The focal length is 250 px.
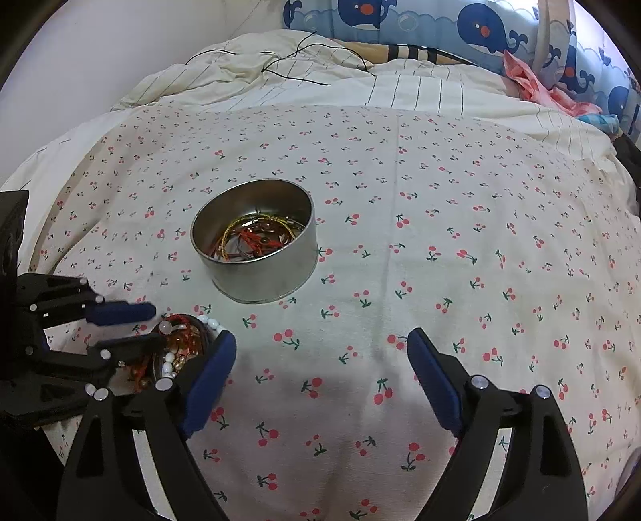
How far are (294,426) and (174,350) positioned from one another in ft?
0.342

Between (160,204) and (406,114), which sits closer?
(160,204)

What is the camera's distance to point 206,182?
28.8 centimetres

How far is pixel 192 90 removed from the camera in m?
0.529

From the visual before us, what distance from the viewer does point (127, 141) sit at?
12.99 inches

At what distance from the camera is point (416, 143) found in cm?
30.9

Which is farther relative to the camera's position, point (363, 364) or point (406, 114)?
point (406, 114)

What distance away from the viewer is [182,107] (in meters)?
0.473

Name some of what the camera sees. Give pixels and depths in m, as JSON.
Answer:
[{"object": "bed", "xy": [440, 240], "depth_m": 0.194}]

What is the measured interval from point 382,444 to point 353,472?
0.023 metres

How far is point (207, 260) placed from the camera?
155mm

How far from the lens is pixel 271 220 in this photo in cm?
21.2

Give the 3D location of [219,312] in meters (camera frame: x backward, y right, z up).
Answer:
(-0.182, -0.081, -0.034)

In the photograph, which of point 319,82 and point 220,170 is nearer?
point 220,170

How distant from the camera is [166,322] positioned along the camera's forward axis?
0.512 ft

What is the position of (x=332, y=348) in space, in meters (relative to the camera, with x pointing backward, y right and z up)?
(-0.159, 0.007, -0.053)

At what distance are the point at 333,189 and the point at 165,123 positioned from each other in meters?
0.491

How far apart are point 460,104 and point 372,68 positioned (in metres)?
0.384
